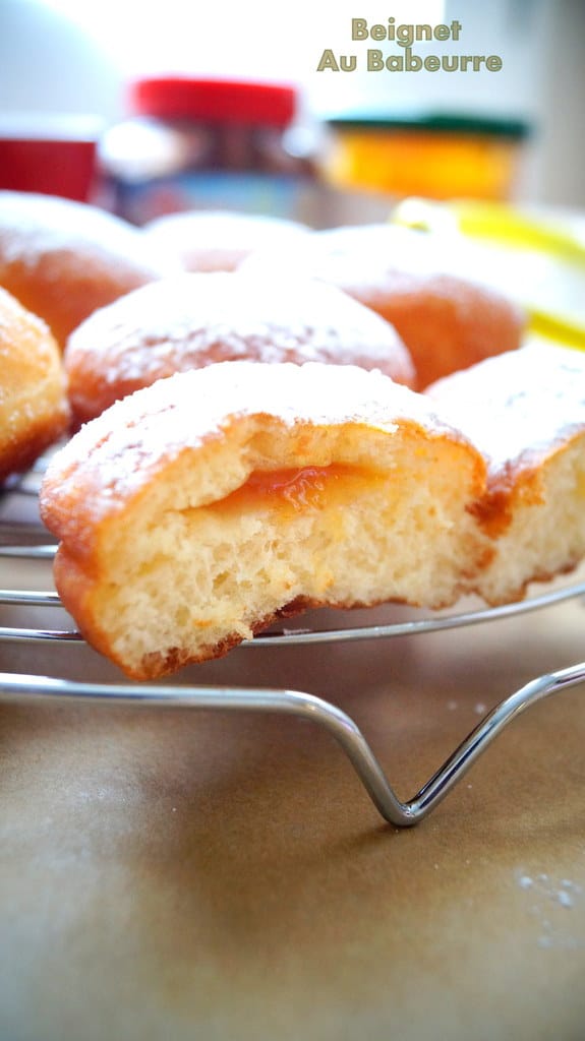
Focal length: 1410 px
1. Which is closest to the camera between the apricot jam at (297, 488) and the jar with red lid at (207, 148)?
The apricot jam, I think.
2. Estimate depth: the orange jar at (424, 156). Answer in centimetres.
About 60.8 cm.
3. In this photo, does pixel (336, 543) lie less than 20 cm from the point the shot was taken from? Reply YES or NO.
NO.
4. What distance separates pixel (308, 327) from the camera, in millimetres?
Its depth is about 302 mm.
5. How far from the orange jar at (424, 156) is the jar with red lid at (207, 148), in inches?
Around 4.0 in.
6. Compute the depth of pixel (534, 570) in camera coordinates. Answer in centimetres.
I'd estimate 29.3 cm.
